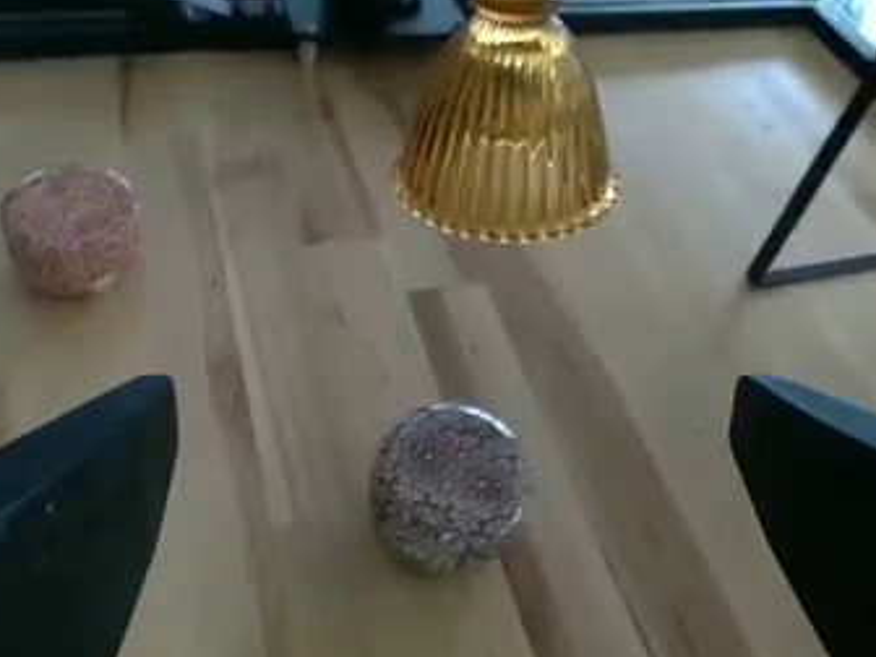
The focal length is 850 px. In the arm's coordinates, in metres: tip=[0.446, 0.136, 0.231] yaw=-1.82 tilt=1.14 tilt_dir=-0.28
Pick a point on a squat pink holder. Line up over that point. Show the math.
Squat pink holder: pixel (71, 233)
Where the gripper would land: below the picture
Gap right in the picture ≈ -0.144 m
Gap up in the picture ≈ 0.216 m
Picture right, in the arm's axes = (cos(yaw), sin(yaw)) = (cos(-1.82), sin(-1.82)) = (-0.247, -0.969)
Picture up, in the arm's axes = (-sin(yaw), cos(yaw)) = (0.969, -0.247)
Move = gap right × picture right + gap up × picture up = -0.144 × (-0.247, -0.969) + 0.216 × (0.969, -0.247) = (0.245, 0.086) m
Goal = tip + move = (0.446, 0.136) + (0.245, 0.086) = (0.691, 0.222) m
Length of the move = √(0.245² + 0.086²) = 0.260 m
Lined up already (within 0.02 m)? 0.260 ≥ 0.02, so no
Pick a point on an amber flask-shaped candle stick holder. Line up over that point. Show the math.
Amber flask-shaped candle stick holder: pixel (507, 53)
Where the gripper would land: below the picture
Gap right in the picture ≈ 0.024 m
Gap up in the picture ≈ 0.141 m
Picture right, in the arm's axes = (cos(yaw), sin(yaw)) = (cos(-1.82), sin(-1.82)) = (-0.247, -0.969)
Picture up, in the arm's axes = (-sin(yaw), cos(yaw)) = (0.969, -0.247)
Move = gap right × picture right + gap up × picture up = 0.024 × (-0.247, -0.969) + 0.141 × (0.969, -0.247) = (0.131, -0.058) m
Goal = tip + move = (0.446, 0.136) + (0.131, -0.058) = (0.577, 0.078) m
Length of the move = √(0.131² + (-0.058)²) = 0.143 m
Lined up already (within 0.02 m)? 0.143 ≥ 0.02, so no
